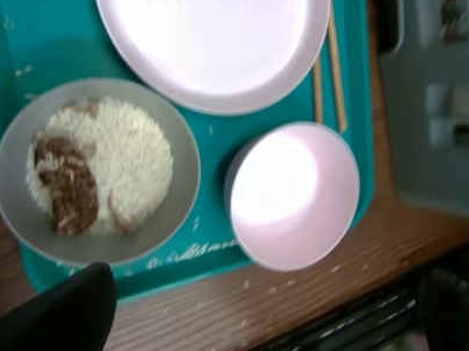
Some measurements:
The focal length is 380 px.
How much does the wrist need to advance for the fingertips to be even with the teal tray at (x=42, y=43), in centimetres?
Something like 18.6 centimetres.
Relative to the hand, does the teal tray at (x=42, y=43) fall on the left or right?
Easy: left.
